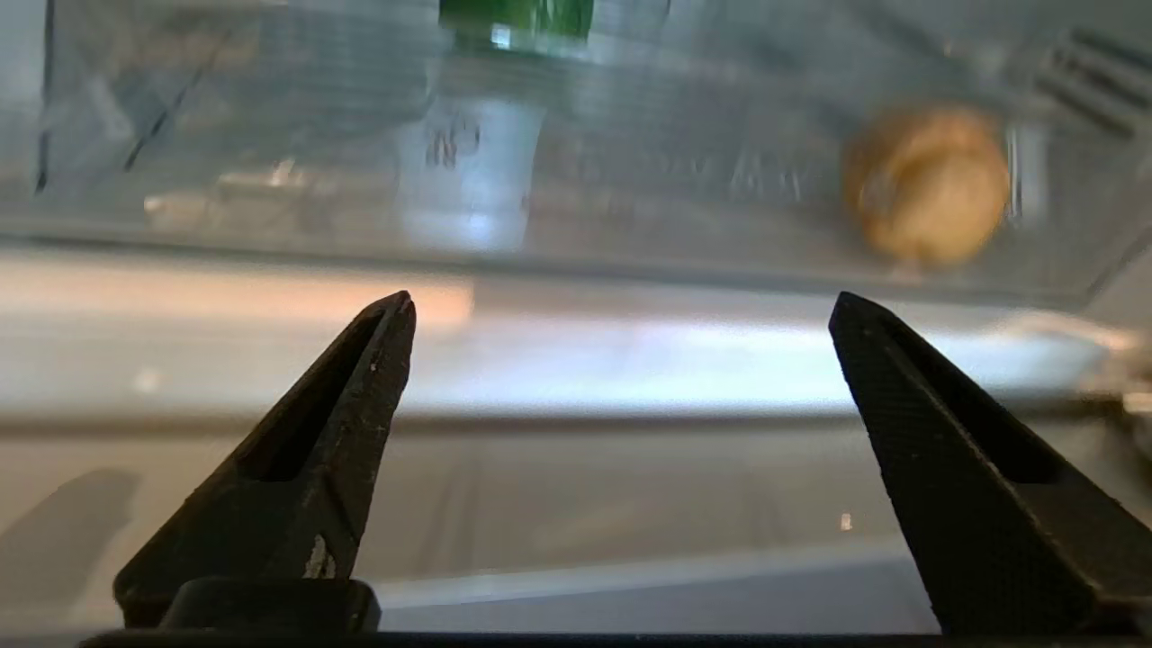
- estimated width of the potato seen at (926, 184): 7 centimetres
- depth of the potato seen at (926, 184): 25 centimetres
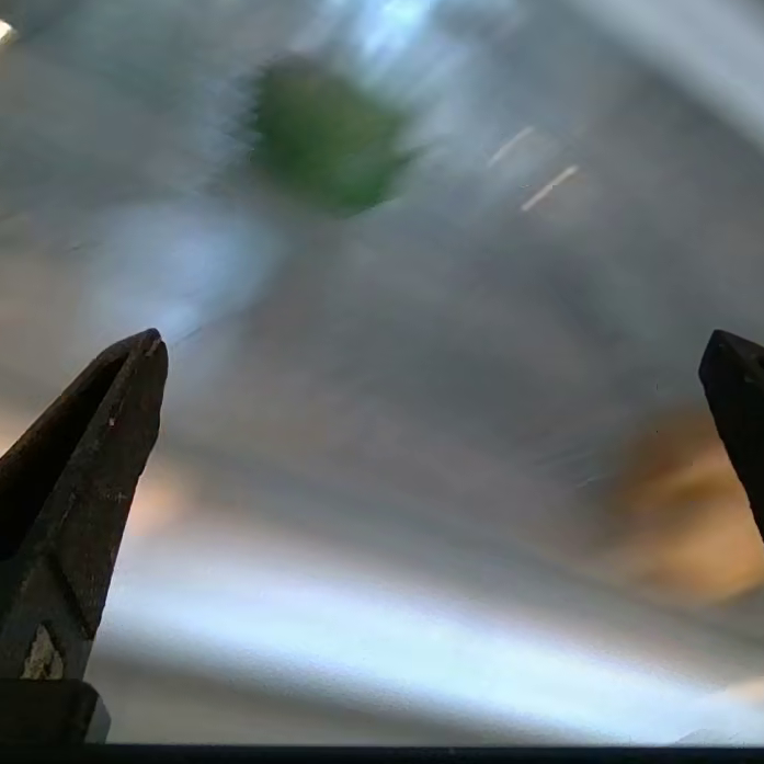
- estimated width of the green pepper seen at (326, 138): 4 centimetres
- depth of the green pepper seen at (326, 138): 17 centimetres
